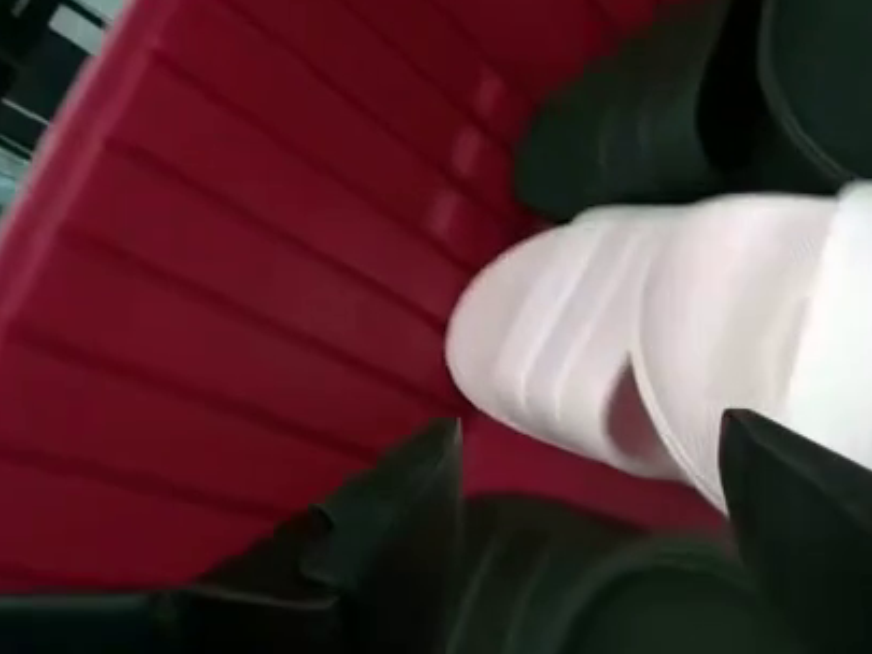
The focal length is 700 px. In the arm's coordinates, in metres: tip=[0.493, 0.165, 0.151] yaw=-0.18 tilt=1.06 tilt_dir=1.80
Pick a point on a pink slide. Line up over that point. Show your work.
Pink slide: pixel (860, 328)
Spot straight below the gripper: (750, 537)
Gap right in the image ~ 0.036 m
Gap up in the image ~ 0.044 m
Image right, in the arm's axes = (cos(yaw), sin(yaw)) = (cos(-0.18), sin(-0.18)) = (0.984, -0.179)
Image up, in the arm's axes = (-sin(yaw), cos(yaw)) = (0.179, 0.984)
Move = gap right * image right + gap up * image up = 0.036 * (0.984, -0.179) + 0.044 * (0.179, 0.984) = (0.043, 0.037) m
Goal = tip + move = (0.493, 0.165) + (0.043, 0.037) = (0.536, 0.202) m
Length of the move = sqrt(0.043**2 + 0.037**2) = 0.057 m
Already lined up (within 0.02 m)? 0.057 >= 0.02, so no
